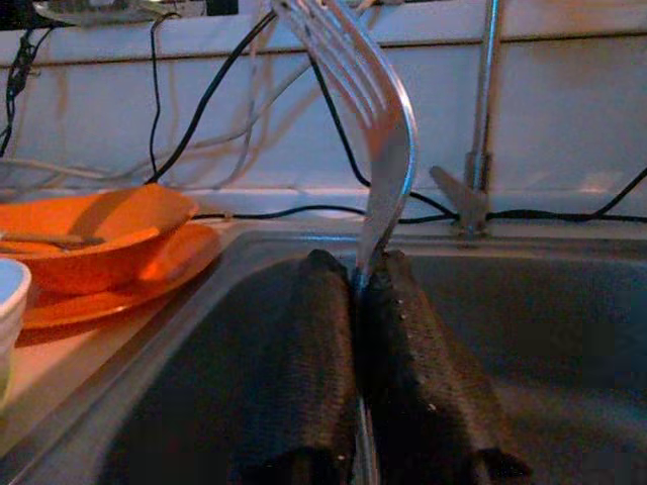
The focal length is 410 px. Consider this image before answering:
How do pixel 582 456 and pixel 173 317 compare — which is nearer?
pixel 173 317

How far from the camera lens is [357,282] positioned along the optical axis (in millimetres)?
84

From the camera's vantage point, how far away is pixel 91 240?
0.37 m

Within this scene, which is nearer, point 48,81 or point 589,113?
point 589,113

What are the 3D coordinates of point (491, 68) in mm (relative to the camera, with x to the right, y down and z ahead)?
(160, -159, 381)

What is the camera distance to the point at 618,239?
406mm

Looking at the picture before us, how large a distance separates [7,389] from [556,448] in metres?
0.44

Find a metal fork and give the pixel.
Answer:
(378, 151)

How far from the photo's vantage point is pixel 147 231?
0.995 ft

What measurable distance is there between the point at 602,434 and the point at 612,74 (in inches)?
13.86

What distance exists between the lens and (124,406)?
0.708 ft

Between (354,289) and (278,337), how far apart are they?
0.88 inches

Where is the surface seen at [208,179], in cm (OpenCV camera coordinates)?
(-14.8, -7.4, 52.3)

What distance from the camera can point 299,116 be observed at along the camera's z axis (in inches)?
18.46

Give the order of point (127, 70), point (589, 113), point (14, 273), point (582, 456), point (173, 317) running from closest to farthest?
point (14, 273), point (173, 317), point (582, 456), point (589, 113), point (127, 70)

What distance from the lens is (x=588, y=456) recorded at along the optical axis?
1.217 ft

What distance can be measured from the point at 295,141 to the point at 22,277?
34.4 cm

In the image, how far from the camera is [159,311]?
0.31 meters
